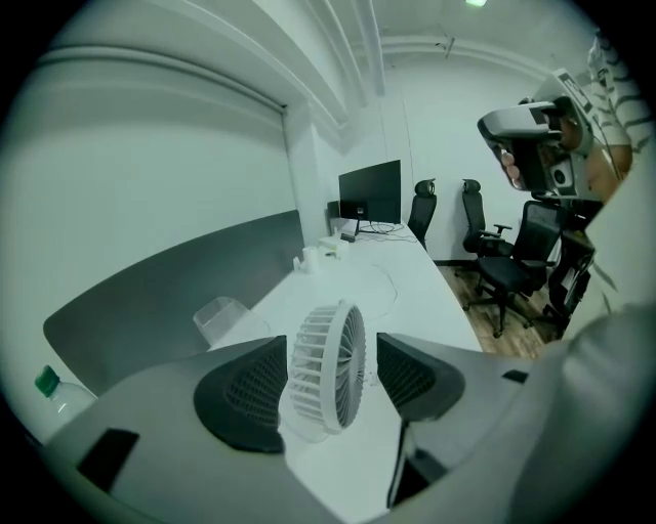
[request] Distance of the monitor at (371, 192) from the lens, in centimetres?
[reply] 94.8 centimetres.
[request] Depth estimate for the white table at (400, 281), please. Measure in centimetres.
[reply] I'd say 49.0 centimetres.
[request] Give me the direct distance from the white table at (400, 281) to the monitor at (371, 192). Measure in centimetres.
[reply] Around 68.9 centimetres, point to point.
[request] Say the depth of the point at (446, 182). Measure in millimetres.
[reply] Approximately 1530 millimetres.
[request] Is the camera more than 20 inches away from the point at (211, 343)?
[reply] no
